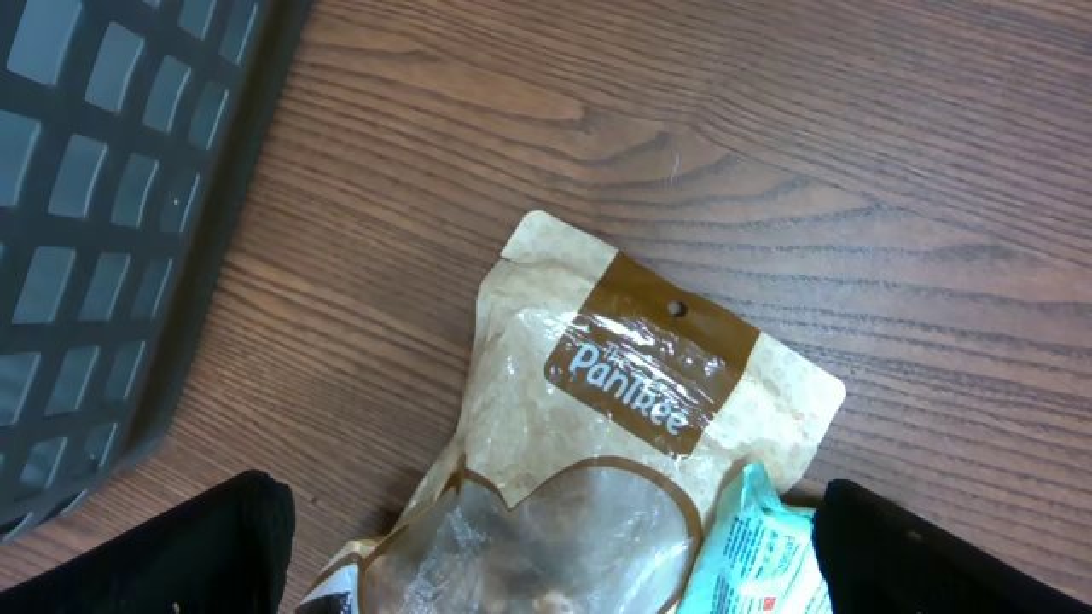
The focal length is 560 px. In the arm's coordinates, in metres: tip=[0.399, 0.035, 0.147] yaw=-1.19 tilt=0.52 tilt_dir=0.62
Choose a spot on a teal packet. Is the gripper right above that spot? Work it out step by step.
Teal packet: pixel (756, 573)
Spot straight below the gripper: (587, 406)
Error right in the image: about 0.065 m
Error up in the image: about -0.059 m
Image right, in the arm's axes = (cos(yaw), sin(yaw)) = (cos(-1.19), sin(-1.19)) = (0.372, -0.928)
Image up, in the arm's axes = (-sin(yaw), cos(yaw)) = (0.928, 0.372)
Move = error right * image right + error up * image up = 0.065 * (0.372, -0.928) + (-0.059) * (0.928, 0.372) = (-0.031, -0.082) m
New position = tip + move = (0.399, 0.035) + (-0.031, -0.082) = (0.368, -0.047) m
Distance to move = sqrt((-0.031)^2 + (-0.082)^2) = 0.088 m
Lined up (within 0.02 m)? 0.088 >= 0.02, so no
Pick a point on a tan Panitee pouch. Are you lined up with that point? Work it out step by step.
Tan Panitee pouch: pixel (635, 393)
Spot straight below the gripper: (587, 406)
Error right in the image: about 0.019 m
Error up in the image: about 0.005 m
Image right, in the arm's axes = (cos(yaw), sin(yaw)) = (cos(-1.19), sin(-1.19)) = (0.372, -0.928)
Image up, in the arm's axes = (-sin(yaw), cos(yaw)) = (0.928, 0.372)
Move = error right * image right + error up * image up = 0.019 * (0.372, -0.928) + 0.005 * (0.928, 0.372) = (0.012, -0.016) m
New position = tip + move = (0.399, 0.035) + (0.012, -0.016) = (0.411, 0.019) m
Distance to move = sqrt(0.012^2 + (-0.016)^2) = 0.02000 m
Lined up (within 0.02 m)? 0.02000 >= 0.02, so no
